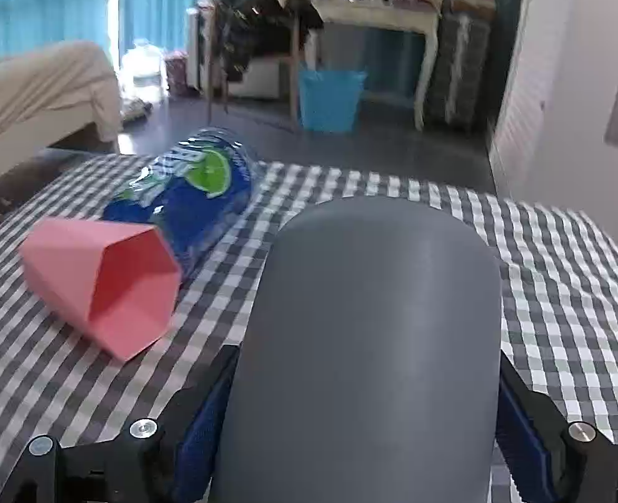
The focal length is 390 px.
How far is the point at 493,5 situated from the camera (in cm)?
159.5

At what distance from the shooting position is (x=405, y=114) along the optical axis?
7.488 feet

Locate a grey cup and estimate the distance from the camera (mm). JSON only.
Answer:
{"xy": [364, 394], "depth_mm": 74}

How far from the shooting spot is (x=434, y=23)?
173.5cm

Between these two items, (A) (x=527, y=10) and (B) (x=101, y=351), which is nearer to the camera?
(B) (x=101, y=351)

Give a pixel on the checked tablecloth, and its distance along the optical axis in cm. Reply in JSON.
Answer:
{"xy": [564, 306], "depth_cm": 22.2}

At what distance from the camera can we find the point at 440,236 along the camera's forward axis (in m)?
0.094

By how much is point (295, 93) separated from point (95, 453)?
1954 millimetres

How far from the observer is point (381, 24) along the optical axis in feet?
6.020

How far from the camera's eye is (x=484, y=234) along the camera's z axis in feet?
0.938

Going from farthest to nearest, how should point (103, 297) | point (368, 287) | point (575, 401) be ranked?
point (103, 297) → point (575, 401) → point (368, 287)

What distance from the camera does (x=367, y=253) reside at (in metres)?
0.090

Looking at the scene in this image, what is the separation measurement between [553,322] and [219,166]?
0.240 m

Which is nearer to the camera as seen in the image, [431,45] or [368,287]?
[368,287]

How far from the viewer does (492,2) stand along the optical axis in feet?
5.226

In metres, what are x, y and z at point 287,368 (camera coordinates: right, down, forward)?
(-0.005, 0.025, 0.082)

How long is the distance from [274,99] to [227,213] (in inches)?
92.89

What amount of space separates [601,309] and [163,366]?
0.287m

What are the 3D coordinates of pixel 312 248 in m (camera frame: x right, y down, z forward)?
(0.001, -0.001, 0.095)
